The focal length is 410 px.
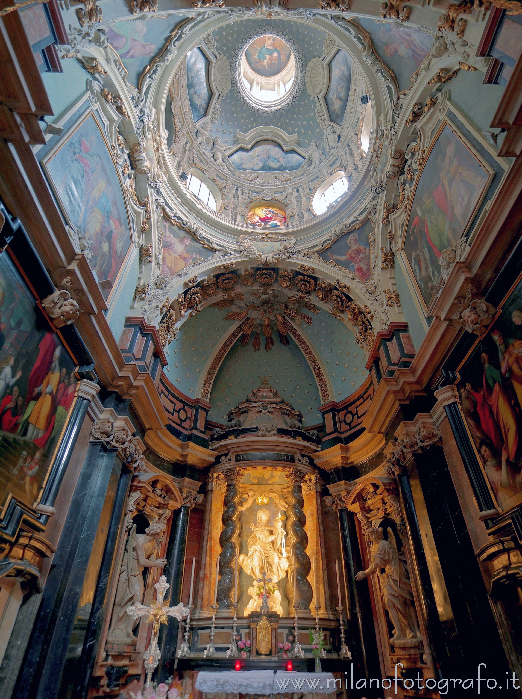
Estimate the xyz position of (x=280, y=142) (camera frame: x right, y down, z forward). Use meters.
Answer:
(0.81, -8.44, 16.59)

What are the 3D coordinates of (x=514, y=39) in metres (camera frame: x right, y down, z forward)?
(3.05, -3.73, 4.90)

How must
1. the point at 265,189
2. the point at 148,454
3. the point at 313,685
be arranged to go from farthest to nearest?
the point at 265,189 > the point at 148,454 > the point at 313,685

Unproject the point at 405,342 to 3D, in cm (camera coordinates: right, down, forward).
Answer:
(341, -16, 959)

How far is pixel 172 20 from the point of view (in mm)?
9148

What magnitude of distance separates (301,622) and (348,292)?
850 centimetres

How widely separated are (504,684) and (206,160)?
15.4 metres

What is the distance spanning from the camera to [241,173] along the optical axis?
15703mm

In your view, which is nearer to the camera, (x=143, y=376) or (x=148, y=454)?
(x=143, y=376)

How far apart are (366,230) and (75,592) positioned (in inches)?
426

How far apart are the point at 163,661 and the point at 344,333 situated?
9598 mm

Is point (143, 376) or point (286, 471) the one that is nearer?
point (143, 376)

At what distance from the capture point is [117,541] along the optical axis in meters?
7.97

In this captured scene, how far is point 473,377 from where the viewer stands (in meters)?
6.63

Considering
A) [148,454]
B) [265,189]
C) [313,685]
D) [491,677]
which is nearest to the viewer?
[491,677]

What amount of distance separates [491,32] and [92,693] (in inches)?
448

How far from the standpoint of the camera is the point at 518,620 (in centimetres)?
546

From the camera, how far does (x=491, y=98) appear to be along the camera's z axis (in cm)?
630

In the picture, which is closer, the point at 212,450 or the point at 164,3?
the point at 164,3

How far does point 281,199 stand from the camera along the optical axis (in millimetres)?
15312

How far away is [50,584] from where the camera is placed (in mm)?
6121

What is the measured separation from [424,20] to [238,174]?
33.5 ft

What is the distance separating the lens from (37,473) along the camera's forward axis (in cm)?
585
